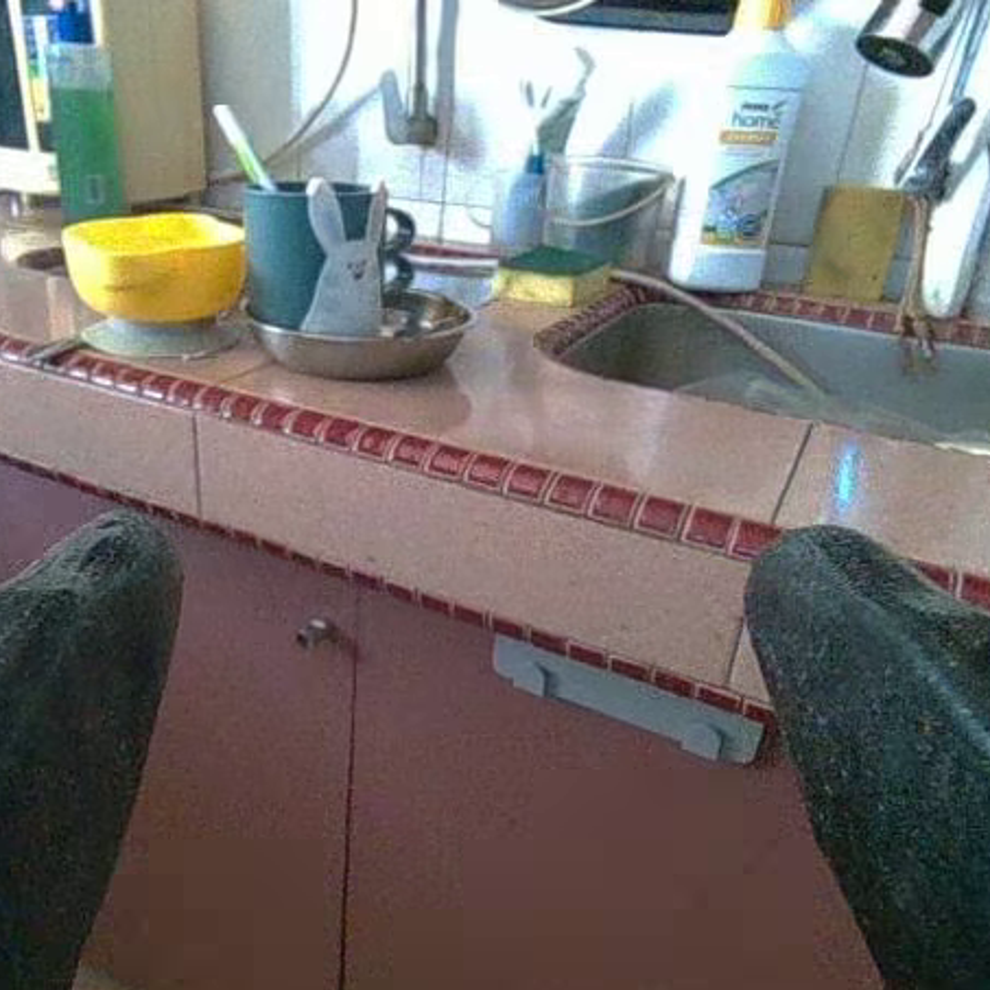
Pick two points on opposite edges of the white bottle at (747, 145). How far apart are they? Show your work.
True size ≈ 6.4 cm
Edge pixels: (708, 137), (785, 154)
Size in pixels = √((785 − 708)² + (154 − 137)²) = 79 px
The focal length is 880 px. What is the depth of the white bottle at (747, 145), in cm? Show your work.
Distance from the camera = focal length × true size ÷ size in pixels = 880 × 6.4 ÷ 79 = 71.3 cm
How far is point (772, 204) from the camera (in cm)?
73.0
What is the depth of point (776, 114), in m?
0.695
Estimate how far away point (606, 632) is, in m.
0.383
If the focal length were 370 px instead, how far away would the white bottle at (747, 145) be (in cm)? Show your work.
Distance from the camera = focal length × true size ÷ size in pixels = 370 × 6.4 ÷ 79 = 30.0 cm
